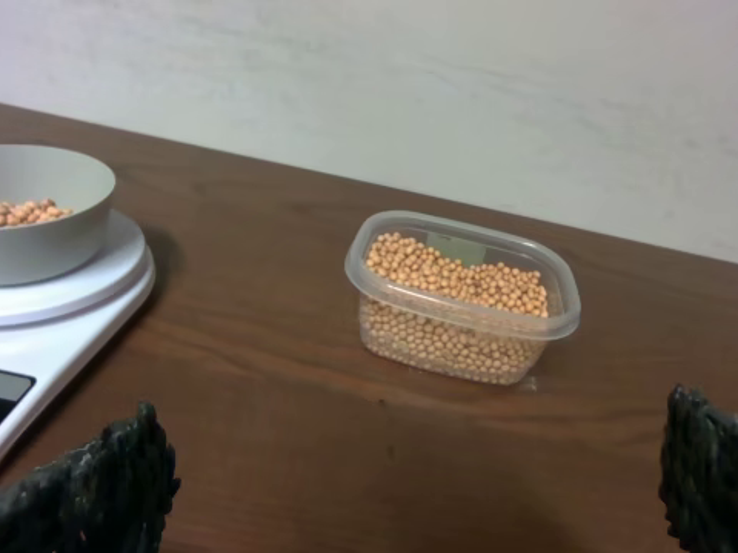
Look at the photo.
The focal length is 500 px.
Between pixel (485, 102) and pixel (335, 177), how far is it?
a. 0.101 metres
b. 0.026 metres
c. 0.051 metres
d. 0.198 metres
d
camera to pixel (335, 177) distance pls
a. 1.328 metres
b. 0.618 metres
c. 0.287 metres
b
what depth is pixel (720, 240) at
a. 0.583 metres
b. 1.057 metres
a
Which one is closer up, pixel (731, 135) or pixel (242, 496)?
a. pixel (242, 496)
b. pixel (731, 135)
a
